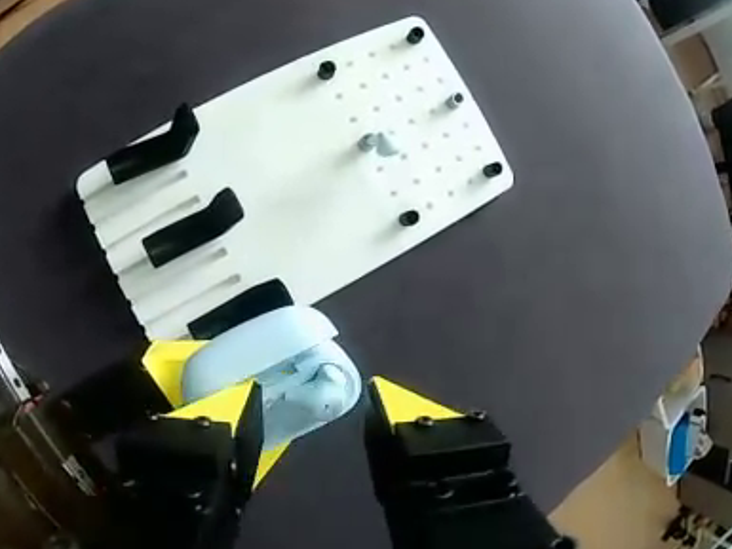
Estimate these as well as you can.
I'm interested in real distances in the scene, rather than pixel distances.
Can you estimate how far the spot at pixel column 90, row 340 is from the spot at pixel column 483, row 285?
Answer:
~0.300 m
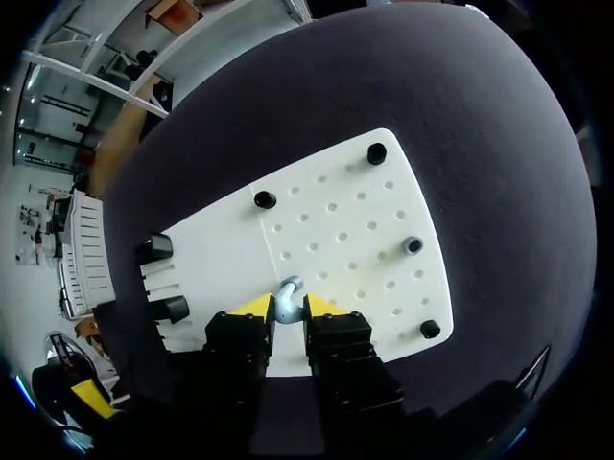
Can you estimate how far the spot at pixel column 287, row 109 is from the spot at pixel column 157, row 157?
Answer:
~0.181 m
